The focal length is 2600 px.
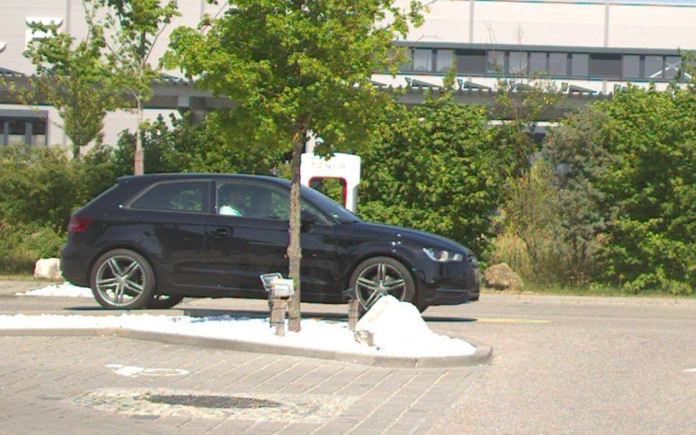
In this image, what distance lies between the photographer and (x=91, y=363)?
63.2 feet

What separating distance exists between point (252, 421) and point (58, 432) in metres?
1.73

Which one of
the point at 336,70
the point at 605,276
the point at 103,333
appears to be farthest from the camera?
the point at 605,276

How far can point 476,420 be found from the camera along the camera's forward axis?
16.2 meters

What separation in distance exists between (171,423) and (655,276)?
66.8 ft

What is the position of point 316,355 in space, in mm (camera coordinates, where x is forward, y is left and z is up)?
(20388, 245, -1068)

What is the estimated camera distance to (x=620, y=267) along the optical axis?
3711 cm

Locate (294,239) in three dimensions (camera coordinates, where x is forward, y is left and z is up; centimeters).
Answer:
(2579, 53, -21)

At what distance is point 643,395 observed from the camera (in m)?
17.5

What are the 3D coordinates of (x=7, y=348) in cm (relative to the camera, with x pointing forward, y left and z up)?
(2065, 268, -102)

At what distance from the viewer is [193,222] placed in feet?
84.8

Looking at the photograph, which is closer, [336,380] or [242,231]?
[336,380]

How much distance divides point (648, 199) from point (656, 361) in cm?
1493

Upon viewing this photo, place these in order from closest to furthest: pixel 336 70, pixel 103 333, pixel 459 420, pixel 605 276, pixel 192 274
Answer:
pixel 459 420 → pixel 336 70 → pixel 103 333 → pixel 192 274 → pixel 605 276

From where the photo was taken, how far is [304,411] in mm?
16279

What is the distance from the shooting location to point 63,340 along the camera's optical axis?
2163 centimetres

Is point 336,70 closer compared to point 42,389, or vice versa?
point 42,389

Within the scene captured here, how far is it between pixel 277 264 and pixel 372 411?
30.3ft

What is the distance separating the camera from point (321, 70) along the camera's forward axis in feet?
71.2

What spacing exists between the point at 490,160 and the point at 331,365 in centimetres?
1656

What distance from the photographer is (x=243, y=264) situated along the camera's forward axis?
84.6ft

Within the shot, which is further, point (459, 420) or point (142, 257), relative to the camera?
point (142, 257)

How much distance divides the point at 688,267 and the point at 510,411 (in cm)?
1866
